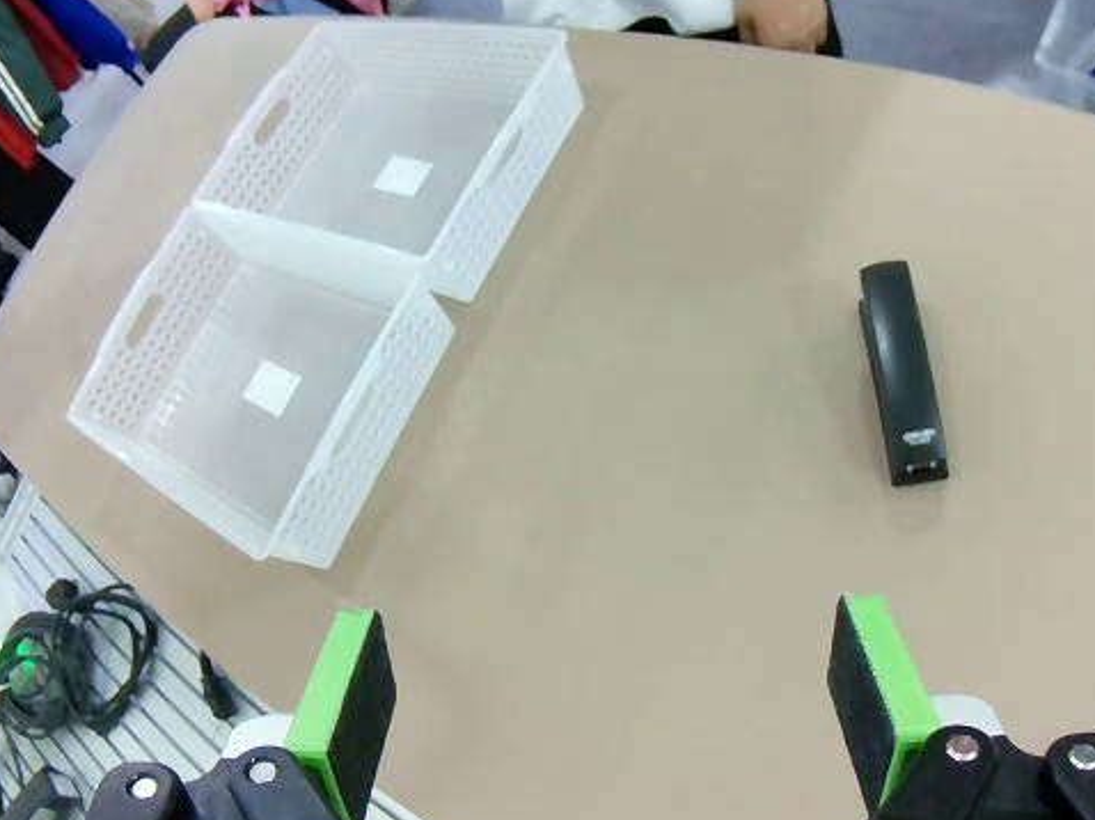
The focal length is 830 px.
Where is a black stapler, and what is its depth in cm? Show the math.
Pixel: (901, 376)
Endpoints: (880, 262), (922, 482)
Size in the image = √((922 − 880)² + (482 − 262)²) = 224 px
Actual size ≈ 12.2 cm
Depth = focal length × actual size / size in the image = 830 × 12.2 / 224 = 45.2 cm
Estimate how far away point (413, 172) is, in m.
0.673
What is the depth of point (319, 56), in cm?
70.9
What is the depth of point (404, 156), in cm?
68.5
